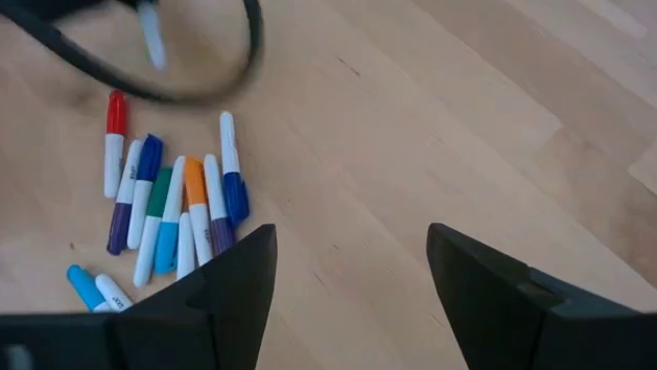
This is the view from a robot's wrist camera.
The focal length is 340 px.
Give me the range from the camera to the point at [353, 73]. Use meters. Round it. Roughly 0.26 meters.
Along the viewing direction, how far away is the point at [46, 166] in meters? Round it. Roughly 0.28 meters.
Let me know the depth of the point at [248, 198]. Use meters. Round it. Roughly 0.25 meters.
